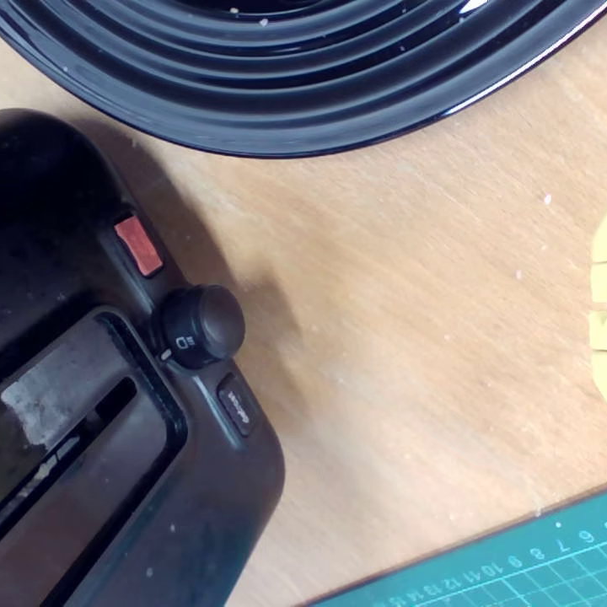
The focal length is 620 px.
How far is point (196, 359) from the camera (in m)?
0.263
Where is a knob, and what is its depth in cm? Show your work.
Position in the image: (204, 325)
Edges: (165, 337), (242, 312)
Size in pixels = √((242 - 165)² + (337 - 312)²) = 81 px
Real size ≈ 3.5 cm
Distance = focal length · real size / size in pixels = 620 · 3.5 / 81 = 26.8 cm
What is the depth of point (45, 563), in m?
0.203
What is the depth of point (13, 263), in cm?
22.4
